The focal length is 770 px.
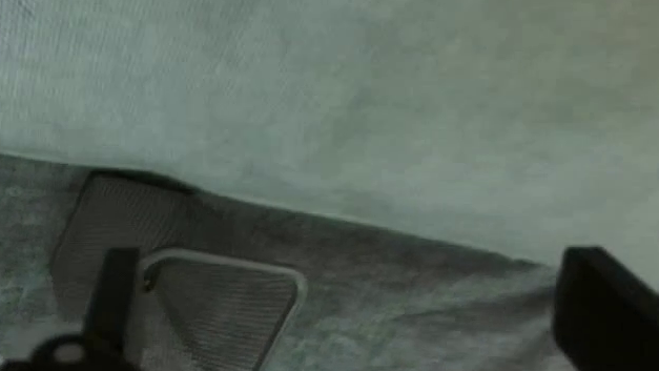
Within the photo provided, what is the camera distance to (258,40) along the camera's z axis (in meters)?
0.198

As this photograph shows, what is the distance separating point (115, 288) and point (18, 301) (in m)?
0.317

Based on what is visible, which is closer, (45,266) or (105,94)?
(105,94)

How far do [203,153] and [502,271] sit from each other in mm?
327

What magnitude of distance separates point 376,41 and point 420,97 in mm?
25

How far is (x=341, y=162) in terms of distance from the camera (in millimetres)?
243

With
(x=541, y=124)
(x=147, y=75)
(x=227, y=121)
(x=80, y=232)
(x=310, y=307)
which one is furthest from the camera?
(x=310, y=307)

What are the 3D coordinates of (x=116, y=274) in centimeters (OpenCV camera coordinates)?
(-3.9, 1.6, 13.7)

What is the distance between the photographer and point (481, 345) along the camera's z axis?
53.3 cm

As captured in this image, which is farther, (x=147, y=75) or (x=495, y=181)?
(x=495, y=181)

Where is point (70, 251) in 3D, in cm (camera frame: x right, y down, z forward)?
(-13.7, 3.5, 39.4)

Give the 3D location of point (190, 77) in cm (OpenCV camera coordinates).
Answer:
(-3.7, -2.9, 20.2)

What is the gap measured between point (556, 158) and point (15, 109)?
0.545 ft

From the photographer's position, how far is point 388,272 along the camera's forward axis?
0.497m

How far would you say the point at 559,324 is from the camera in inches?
6.68

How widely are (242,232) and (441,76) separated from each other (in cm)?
26.2

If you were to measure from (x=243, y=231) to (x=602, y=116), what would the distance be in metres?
0.259

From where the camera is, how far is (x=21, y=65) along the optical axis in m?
0.186

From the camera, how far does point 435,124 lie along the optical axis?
0.236 m

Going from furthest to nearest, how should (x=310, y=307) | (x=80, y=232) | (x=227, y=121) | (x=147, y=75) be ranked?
1. (x=310, y=307)
2. (x=80, y=232)
3. (x=227, y=121)
4. (x=147, y=75)

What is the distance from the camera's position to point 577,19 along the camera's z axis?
0.222m

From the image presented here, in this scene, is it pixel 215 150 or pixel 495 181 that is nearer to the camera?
pixel 215 150

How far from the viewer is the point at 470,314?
52.1 centimetres
